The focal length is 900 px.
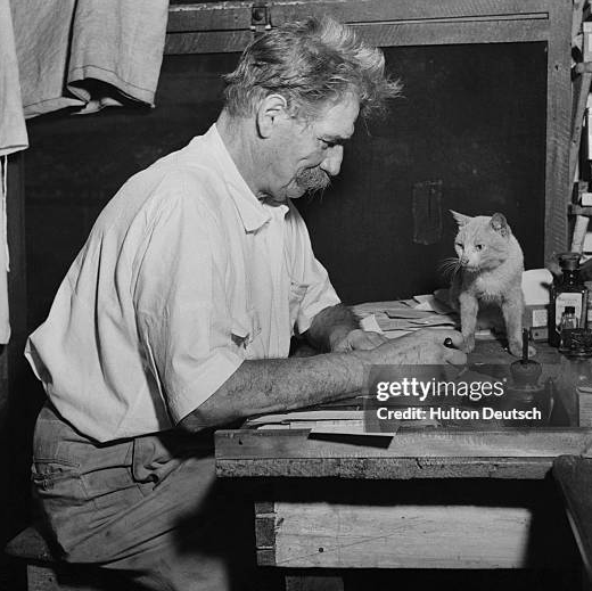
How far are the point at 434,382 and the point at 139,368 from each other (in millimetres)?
636

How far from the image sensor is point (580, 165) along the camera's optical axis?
3425 mm

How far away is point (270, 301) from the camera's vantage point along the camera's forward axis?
2.31 metres

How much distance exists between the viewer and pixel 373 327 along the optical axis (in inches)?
103

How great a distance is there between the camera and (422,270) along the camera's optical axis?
3272mm

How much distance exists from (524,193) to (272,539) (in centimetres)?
202

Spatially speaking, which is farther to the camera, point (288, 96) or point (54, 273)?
point (54, 273)

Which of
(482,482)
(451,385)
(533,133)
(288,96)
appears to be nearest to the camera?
(482,482)

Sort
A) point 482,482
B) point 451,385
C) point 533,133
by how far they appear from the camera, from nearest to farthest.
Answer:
point 482,482 → point 451,385 → point 533,133

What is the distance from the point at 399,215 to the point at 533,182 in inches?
19.0

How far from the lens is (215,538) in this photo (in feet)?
6.27

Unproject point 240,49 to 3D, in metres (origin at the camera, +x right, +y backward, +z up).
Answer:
(-0.20, -3.22, 0.88)

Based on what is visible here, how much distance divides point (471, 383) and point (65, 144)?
215cm

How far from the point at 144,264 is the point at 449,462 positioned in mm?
768

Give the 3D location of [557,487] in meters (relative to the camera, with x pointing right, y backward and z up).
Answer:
(0.39, -1.34, -0.29)

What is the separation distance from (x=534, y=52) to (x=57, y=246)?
6.11 ft

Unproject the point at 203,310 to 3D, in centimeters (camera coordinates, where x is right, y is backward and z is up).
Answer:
(-18, -174, -3)

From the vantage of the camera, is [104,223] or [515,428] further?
[104,223]

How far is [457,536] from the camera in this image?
1.44m

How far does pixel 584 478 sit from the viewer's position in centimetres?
129

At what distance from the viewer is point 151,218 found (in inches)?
73.4

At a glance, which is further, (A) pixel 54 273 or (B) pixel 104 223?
(A) pixel 54 273

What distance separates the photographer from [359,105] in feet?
7.44
